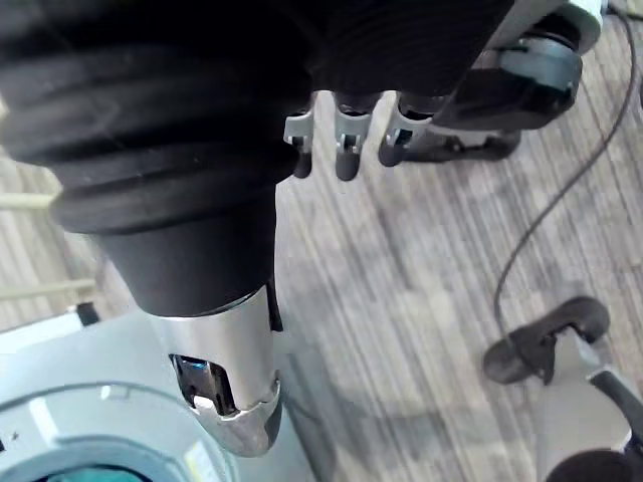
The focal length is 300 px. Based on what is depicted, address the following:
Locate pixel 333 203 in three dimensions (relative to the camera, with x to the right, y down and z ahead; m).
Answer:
(0.036, -0.090, 0.558)

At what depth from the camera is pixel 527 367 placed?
47.9cm

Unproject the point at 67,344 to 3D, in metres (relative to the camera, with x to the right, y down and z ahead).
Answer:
(-0.321, 0.121, 0.394)

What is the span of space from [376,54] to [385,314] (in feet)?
1.718

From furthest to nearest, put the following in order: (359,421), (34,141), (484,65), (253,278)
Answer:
(359,421), (484,65), (253,278), (34,141)

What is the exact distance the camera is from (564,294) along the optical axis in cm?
46.1

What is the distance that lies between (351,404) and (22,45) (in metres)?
0.674

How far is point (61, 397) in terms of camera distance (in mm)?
368

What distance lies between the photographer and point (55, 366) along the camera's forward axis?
1.232 ft

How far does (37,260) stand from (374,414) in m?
1.111

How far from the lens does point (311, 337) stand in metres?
0.621

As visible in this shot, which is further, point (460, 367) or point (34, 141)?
point (460, 367)

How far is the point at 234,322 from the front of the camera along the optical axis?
71 millimetres

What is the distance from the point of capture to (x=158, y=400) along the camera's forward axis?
45.6cm

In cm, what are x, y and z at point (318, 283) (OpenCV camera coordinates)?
(1.0, 6.2, 59.4)

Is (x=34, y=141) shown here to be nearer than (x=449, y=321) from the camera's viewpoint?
Yes

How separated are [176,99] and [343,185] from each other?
0.518 meters

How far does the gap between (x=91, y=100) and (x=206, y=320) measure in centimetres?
4.5

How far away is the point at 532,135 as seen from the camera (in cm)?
44.4

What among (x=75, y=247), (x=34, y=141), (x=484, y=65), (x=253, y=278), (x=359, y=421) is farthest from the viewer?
(x=75, y=247)

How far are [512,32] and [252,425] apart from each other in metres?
0.285

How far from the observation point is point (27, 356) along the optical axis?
1.171ft

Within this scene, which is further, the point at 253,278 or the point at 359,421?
the point at 359,421
